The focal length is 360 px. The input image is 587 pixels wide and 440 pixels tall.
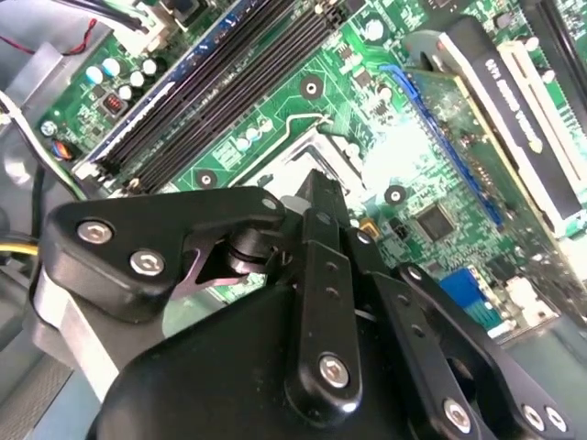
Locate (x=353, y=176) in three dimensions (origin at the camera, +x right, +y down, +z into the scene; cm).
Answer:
(3.3, -2.2, 19.5)

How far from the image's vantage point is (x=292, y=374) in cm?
6.3

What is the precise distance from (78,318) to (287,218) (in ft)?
0.23

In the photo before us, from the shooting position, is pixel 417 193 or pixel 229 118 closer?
pixel 229 118

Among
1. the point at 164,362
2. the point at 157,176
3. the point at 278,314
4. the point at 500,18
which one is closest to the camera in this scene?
the point at 164,362

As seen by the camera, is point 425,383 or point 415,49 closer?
point 425,383

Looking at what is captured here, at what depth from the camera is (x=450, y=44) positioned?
0.361 ft

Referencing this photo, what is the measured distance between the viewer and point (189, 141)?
0.19m

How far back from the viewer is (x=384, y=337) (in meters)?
0.09

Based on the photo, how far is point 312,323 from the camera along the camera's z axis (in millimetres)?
72

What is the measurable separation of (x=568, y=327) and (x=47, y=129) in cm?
28.6

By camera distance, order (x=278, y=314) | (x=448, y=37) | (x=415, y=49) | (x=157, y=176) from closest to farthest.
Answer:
(x=278, y=314)
(x=448, y=37)
(x=415, y=49)
(x=157, y=176)

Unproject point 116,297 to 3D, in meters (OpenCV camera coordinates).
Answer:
(-0.033, 0.015, 0.068)

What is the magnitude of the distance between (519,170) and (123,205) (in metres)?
0.12

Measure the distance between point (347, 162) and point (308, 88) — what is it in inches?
1.68

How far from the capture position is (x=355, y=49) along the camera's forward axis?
0.17m

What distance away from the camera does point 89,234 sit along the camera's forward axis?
72 mm

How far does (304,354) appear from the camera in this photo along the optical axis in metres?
0.06

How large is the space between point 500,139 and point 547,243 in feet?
0.17

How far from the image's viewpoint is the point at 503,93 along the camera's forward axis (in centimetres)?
11.2

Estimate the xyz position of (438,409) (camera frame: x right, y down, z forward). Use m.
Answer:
(0.027, 0.035, 0.066)

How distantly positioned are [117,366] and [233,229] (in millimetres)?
48

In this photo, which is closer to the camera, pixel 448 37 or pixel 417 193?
pixel 448 37
